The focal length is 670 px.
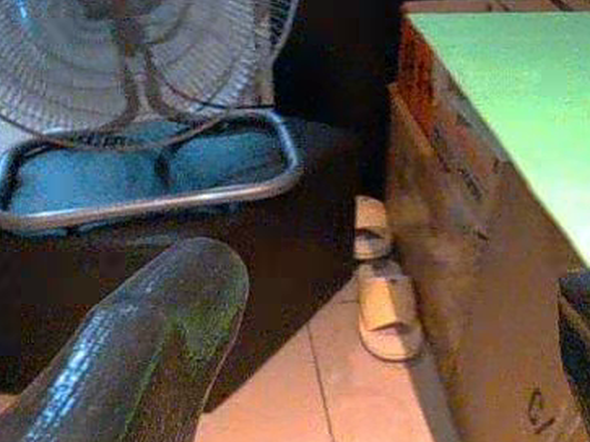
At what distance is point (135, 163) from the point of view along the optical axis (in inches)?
34.17

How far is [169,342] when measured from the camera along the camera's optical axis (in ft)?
0.245

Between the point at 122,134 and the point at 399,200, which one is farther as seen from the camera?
the point at 399,200

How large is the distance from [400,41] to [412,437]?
59.0 centimetres

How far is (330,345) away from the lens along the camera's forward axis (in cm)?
98.8

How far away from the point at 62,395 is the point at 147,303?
0.052ft

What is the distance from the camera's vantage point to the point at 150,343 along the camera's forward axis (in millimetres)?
72

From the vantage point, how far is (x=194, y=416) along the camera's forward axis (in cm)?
8.5

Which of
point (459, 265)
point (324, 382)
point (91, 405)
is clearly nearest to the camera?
point (91, 405)

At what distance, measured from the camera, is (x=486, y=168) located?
704 millimetres

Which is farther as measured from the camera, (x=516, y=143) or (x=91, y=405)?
(x=516, y=143)

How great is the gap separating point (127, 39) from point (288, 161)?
0.239 meters

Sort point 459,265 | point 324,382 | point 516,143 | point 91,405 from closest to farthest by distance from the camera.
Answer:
point 91,405 → point 516,143 → point 459,265 → point 324,382

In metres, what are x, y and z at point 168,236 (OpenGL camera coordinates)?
(-0.144, -0.019, -0.775)

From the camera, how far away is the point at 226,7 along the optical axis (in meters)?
0.766

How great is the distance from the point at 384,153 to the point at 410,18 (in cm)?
48.4

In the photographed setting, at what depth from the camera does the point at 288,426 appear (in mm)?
896

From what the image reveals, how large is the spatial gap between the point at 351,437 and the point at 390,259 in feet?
1.082

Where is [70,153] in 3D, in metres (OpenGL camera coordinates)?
(-0.292, 0.087, -0.888)

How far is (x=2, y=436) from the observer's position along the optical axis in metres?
0.063

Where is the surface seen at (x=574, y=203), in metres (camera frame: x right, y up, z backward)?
(0.187, 0.011, -0.428)

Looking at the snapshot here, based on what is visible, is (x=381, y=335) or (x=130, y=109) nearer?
(x=130, y=109)

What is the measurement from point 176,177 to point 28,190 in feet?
0.589
